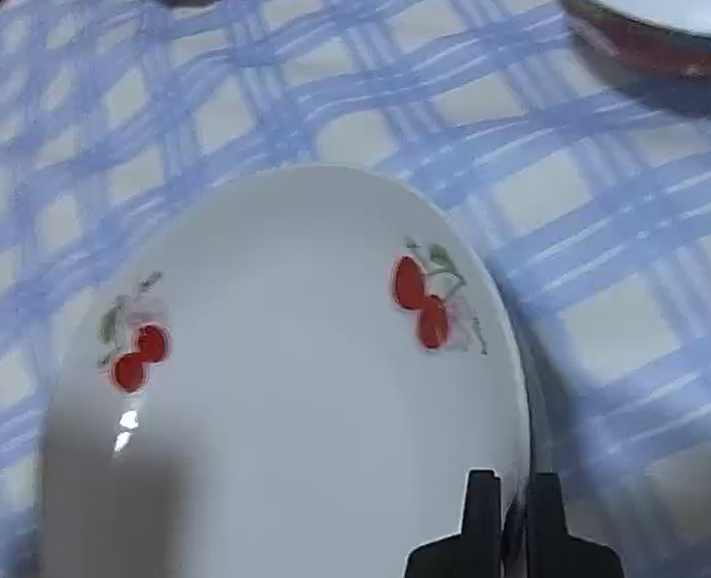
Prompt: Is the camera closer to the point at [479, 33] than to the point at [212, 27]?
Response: Yep.

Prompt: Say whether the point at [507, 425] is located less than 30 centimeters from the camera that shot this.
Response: Yep.

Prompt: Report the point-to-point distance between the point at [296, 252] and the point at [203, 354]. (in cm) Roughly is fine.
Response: 5

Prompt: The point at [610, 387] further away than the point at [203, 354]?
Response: Nope.

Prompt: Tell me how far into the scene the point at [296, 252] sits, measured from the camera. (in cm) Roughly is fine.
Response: 20

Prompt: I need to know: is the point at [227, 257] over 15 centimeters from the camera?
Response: Yep.

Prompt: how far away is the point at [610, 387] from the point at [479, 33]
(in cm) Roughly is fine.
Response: 16

